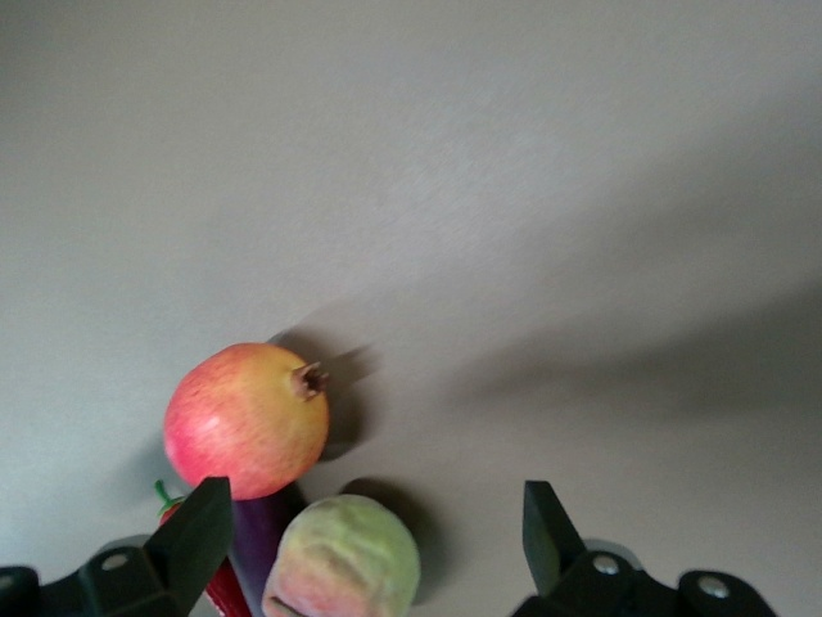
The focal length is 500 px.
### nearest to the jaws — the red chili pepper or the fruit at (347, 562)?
fruit

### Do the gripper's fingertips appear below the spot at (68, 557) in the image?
no

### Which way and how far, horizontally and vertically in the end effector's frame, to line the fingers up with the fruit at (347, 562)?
20 mm left and 64 mm down

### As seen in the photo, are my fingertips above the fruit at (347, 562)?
yes

